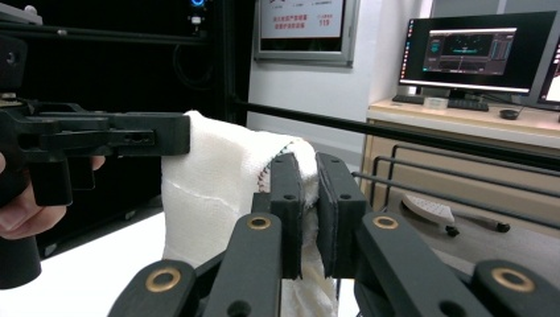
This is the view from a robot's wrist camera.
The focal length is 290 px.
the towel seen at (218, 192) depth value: 16.4cm
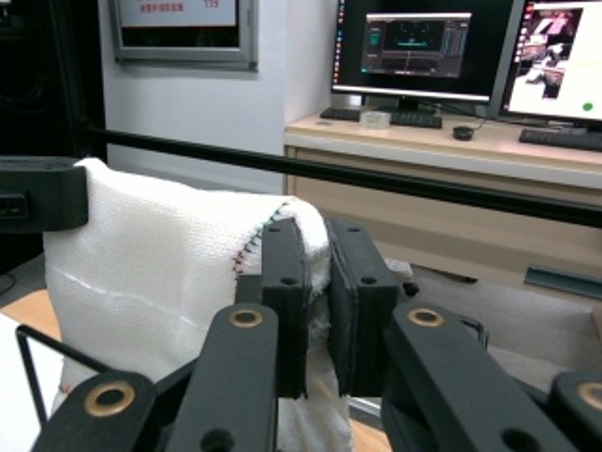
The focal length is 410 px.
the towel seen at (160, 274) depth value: 14.2cm
